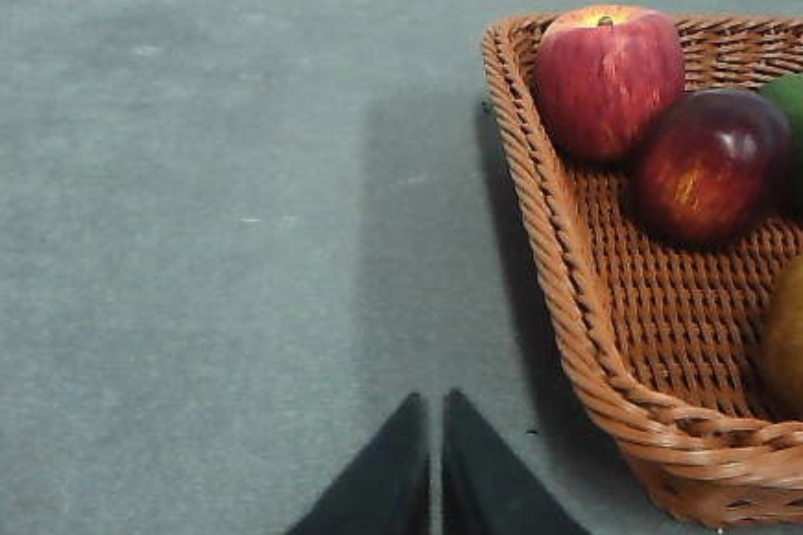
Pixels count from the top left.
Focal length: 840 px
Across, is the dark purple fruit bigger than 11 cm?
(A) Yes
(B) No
(B) No
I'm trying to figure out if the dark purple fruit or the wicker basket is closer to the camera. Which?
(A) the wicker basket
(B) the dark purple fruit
(A) the wicker basket
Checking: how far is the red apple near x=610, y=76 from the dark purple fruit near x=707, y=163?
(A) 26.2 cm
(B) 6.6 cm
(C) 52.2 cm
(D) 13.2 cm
(B) 6.6 cm
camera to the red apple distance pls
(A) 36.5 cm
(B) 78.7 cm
(A) 36.5 cm
